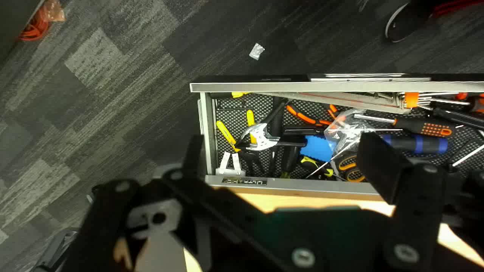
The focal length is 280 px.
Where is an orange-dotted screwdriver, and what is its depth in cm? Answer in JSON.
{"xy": [427, 127], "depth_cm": 58.0}
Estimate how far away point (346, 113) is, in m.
0.584
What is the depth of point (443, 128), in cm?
57.8
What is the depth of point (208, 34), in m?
1.301
